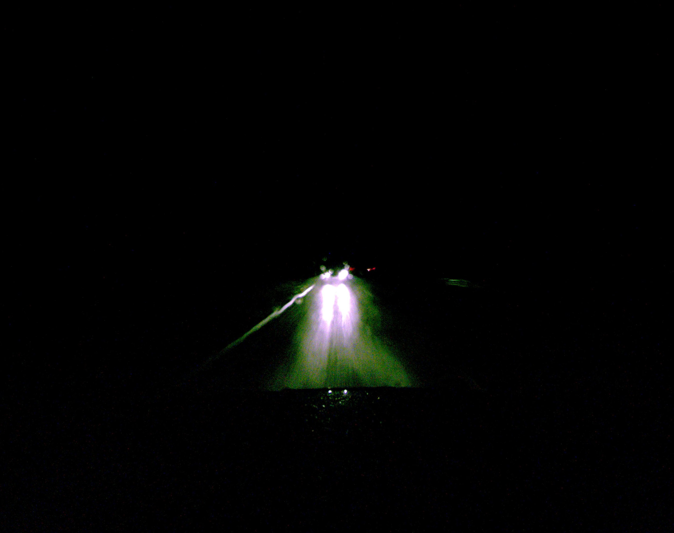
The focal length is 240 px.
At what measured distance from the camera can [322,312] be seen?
869cm

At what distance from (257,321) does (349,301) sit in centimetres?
525

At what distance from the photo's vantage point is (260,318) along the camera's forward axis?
714 cm

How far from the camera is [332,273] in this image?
24.3 metres

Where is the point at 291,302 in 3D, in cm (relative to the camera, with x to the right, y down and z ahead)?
(-212, 150, 1067)

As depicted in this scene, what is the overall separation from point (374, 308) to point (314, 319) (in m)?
2.70

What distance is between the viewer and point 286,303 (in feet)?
33.8

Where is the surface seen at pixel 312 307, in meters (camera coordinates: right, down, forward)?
(-1.07, 1.61, 9.92)

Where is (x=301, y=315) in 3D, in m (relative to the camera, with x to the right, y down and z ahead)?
(-1.32, 1.65, 8.43)

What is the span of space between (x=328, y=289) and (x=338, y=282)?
6.93 m

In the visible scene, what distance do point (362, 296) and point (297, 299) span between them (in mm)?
3604

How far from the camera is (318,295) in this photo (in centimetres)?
1391

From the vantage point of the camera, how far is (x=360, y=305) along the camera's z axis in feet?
32.8

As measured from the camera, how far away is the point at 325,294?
556 inches

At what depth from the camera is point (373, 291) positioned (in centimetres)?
1530

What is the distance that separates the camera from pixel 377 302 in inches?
424
